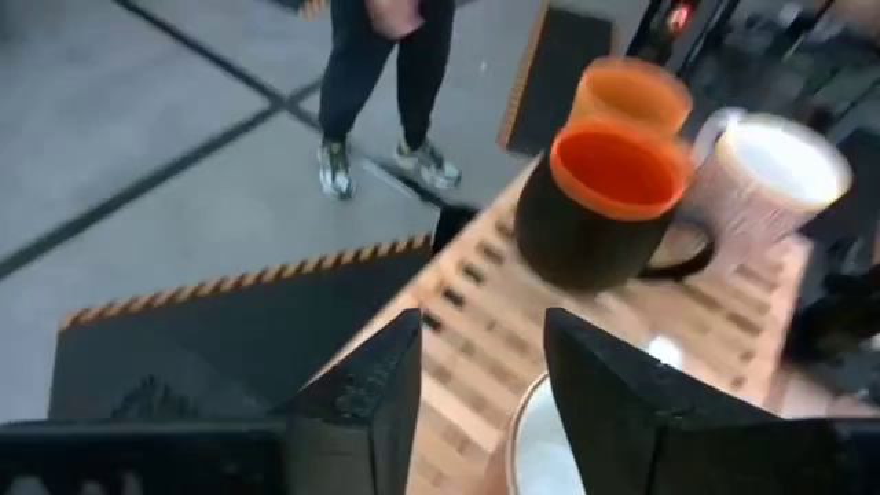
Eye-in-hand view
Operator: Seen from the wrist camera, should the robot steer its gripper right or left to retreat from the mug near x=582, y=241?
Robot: left
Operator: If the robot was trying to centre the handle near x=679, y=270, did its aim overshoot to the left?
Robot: yes
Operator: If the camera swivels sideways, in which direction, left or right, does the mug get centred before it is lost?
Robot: right
